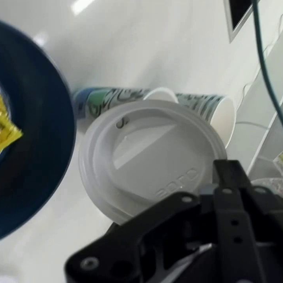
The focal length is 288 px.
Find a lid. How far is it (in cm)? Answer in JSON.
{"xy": [158, 156], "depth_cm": 18.7}
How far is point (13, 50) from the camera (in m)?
0.227
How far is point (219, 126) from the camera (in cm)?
40.5
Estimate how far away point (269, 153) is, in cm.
69.8
